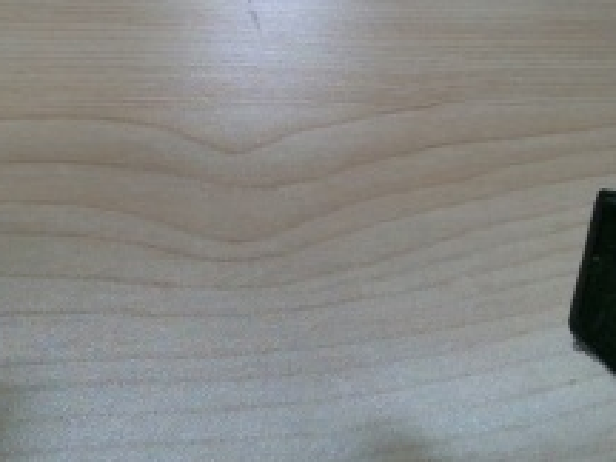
The z-distance from the camera to the surface at (357, 406) is 11.9 centimeters.
The 3D distance between the surface at (480, 146) and the surface at (186, 400) comes to 10.0 centimeters.
From the viewpoint of this photo, the surface at (323, 183) is 14.7 centimeters away.
Along the camera's viewing axis, the surface at (7, 206) is 12.3 centimeters out.
